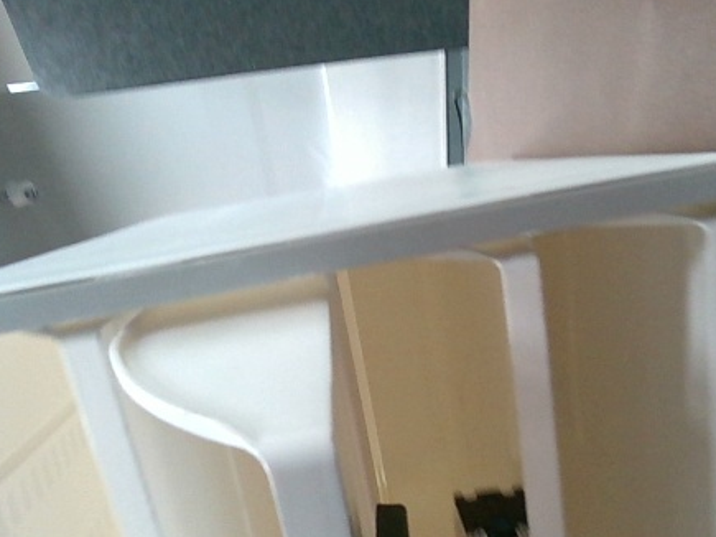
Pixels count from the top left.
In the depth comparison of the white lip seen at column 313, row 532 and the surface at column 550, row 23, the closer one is the white lip seen at column 313, row 532.
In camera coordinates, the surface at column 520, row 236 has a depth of 18 cm.
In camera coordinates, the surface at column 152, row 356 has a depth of 17 cm.
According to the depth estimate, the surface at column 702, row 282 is 20 cm from the camera.
